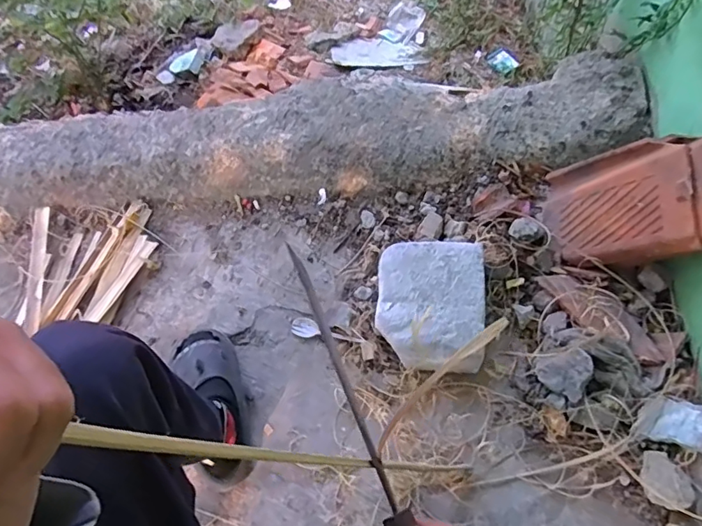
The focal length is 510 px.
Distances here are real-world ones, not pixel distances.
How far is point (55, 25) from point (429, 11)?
142.6 cm

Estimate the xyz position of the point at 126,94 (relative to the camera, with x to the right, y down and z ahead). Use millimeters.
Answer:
(-862, -647, 1953)

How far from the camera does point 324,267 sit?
1082 mm

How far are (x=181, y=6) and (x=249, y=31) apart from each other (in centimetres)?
44.0

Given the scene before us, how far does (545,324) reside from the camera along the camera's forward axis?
95.8 centimetres

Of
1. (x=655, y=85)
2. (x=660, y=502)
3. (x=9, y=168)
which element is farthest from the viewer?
(x=9, y=168)

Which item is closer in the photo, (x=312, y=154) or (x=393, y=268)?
(x=393, y=268)

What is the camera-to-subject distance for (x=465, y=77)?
181.8 cm

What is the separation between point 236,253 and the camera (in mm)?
1117

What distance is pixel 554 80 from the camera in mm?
1164

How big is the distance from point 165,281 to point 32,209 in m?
0.373

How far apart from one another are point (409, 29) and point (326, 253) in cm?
145.0

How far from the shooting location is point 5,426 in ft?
0.408

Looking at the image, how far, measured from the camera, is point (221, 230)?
3.760 ft

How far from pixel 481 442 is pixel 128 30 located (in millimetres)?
2246

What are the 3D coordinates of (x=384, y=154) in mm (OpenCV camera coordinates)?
(76, -244, 1138)

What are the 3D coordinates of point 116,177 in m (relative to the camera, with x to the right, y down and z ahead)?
(-0.534, -0.196, 1.156)

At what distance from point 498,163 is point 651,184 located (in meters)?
0.324

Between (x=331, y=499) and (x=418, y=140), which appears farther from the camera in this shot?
(x=418, y=140)

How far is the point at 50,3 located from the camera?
1651 mm

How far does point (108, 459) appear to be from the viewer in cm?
39.5

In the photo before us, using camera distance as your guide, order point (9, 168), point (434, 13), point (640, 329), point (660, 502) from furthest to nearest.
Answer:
point (434, 13)
point (9, 168)
point (640, 329)
point (660, 502)

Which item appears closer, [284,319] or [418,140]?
[284,319]
